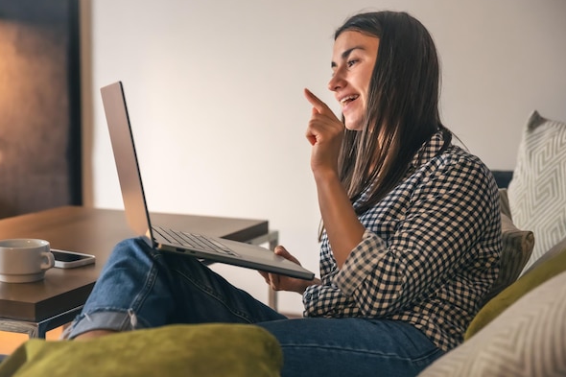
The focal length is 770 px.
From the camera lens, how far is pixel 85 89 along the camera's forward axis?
3336mm

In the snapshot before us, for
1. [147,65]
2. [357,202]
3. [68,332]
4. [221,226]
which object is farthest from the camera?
[147,65]

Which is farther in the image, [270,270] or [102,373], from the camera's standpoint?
[270,270]

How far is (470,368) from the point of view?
79 centimetres

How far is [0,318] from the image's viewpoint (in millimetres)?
1321

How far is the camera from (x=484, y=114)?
2728 mm

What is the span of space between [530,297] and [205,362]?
36cm

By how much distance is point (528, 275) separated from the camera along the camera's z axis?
1.18 m

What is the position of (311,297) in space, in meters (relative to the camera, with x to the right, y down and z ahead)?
(0.05, 0.21, 1.46)

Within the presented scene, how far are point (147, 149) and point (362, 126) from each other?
170cm

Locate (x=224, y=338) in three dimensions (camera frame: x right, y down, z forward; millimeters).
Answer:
(-60, 152, 784)

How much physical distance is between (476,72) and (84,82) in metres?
1.65

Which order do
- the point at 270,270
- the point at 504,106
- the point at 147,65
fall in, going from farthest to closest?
the point at 147,65 → the point at 504,106 → the point at 270,270

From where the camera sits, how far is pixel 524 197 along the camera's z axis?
2.05 meters

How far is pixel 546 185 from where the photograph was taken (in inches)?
78.3

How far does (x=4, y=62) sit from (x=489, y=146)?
205 centimetres

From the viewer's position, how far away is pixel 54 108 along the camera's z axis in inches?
130

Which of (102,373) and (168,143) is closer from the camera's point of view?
(102,373)

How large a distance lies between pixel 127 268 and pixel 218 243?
1.43 ft

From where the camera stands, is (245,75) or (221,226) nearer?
(221,226)

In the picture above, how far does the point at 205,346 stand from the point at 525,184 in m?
1.50

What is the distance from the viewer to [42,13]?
3253mm

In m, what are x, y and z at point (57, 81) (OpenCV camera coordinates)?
(-0.96, -0.46, 3.29)
